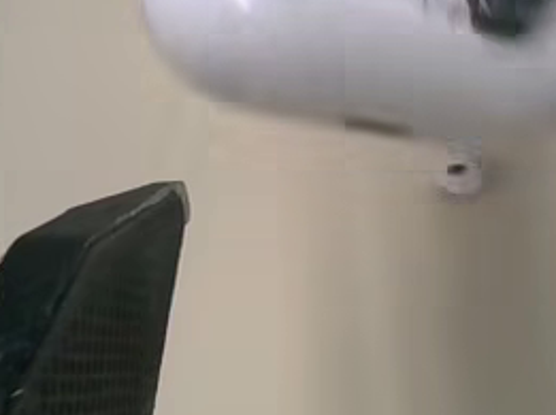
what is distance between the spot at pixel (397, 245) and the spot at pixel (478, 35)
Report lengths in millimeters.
200

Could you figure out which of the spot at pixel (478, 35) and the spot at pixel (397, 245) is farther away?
spot at pixel (397, 245)

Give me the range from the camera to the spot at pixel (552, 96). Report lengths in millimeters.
98

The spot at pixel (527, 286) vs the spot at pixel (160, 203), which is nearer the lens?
spot at pixel (160, 203)

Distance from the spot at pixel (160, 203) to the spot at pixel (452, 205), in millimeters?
205

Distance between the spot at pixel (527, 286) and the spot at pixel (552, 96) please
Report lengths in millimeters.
164

